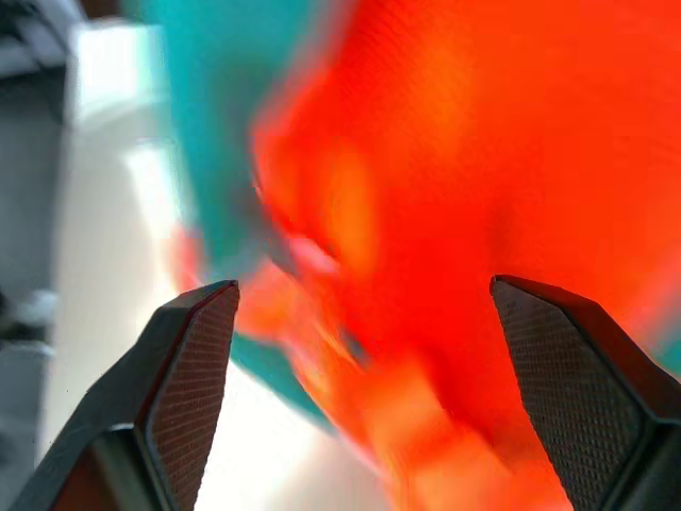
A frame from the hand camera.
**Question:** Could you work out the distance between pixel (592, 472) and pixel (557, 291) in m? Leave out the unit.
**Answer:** 0.033

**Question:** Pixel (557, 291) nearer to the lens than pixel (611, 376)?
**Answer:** Nope.

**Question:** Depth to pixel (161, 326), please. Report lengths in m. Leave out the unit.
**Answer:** 0.073

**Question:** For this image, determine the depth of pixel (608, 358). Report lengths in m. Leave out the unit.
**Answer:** 0.065

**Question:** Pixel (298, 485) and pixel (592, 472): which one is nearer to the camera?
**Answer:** pixel (592, 472)

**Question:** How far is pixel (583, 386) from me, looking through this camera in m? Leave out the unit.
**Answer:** 0.069

